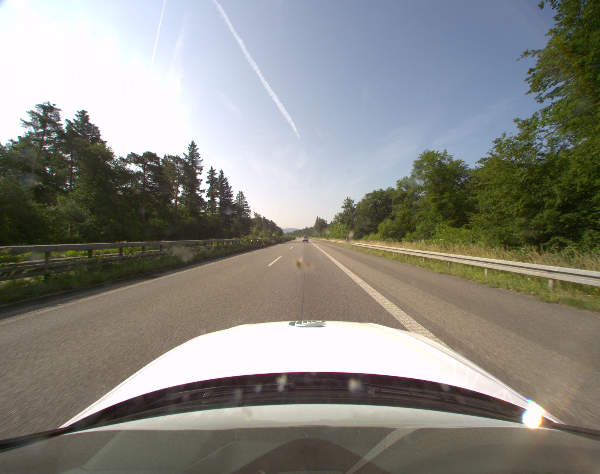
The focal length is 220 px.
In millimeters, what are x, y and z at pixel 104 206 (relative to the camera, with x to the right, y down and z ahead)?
(-33627, -4894, 37889)

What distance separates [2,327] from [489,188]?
27984 millimetres

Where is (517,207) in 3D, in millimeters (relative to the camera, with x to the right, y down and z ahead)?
(15704, -2025, 16559)

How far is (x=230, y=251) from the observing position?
20.2 metres

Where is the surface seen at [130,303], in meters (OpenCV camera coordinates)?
(-4.18, 1.62, 5.40)

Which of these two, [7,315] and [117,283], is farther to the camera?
[117,283]

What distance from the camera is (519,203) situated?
1651 cm

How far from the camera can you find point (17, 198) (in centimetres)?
2341

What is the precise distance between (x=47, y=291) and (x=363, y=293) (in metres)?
8.36

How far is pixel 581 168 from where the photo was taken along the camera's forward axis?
14835mm

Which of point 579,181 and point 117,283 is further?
point 579,181

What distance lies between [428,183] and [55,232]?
191 feet

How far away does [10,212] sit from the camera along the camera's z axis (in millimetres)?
23076

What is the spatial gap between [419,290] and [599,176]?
59.8 ft

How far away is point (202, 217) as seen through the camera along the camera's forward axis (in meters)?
71.2

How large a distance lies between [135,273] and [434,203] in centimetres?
4552

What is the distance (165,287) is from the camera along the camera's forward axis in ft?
24.0

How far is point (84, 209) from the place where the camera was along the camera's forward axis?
127ft

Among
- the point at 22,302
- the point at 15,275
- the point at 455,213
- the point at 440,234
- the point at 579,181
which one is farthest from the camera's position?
the point at 455,213

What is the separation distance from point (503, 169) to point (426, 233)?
27.8m

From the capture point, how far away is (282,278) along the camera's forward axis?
834 cm

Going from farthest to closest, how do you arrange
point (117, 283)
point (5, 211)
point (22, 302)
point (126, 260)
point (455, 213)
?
1. point (455, 213)
2. point (5, 211)
3. point (126, 260)
4. point (117, 283)
5. point (22, 302)

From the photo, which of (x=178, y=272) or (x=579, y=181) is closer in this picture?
(x=178, y=272)
